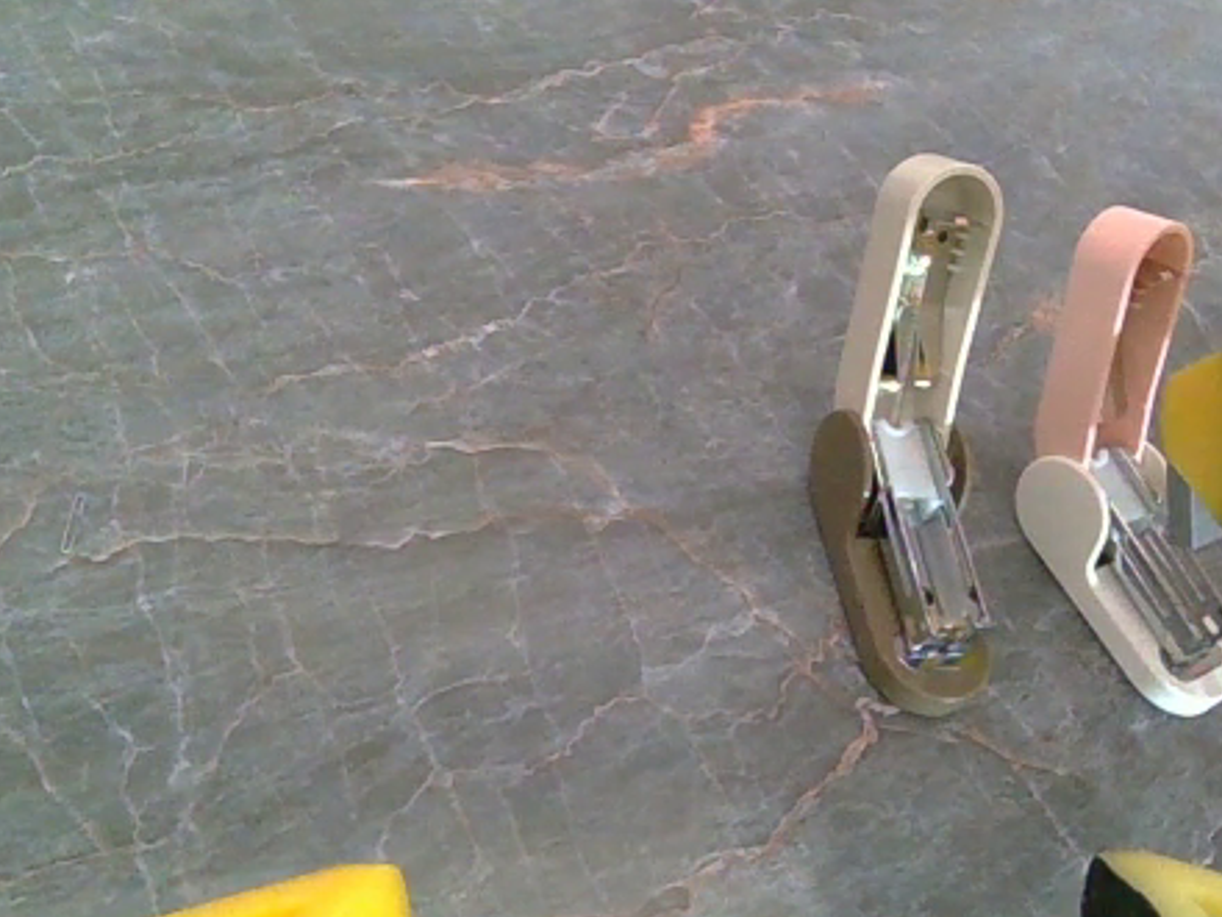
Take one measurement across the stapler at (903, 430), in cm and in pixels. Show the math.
True size: about 11.0 cm
Opposite edges: (896, 703), (910, 159)
Apparent size = sqrt((910 - 896)^2 + (703 - 159)^2) = 544 px
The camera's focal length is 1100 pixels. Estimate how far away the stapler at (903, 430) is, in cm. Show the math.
Depth = focal length * true size / apparent size = 1100 * 11.0 / 544 = 22.2 cm
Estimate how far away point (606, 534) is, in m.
0.22
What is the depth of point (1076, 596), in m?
0.25
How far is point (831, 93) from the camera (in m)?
0.35
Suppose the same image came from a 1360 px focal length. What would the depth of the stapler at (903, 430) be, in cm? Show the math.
Depth = focal length * true size / apparent size = 1360 * 11.0 / 544 = 27.5 cm
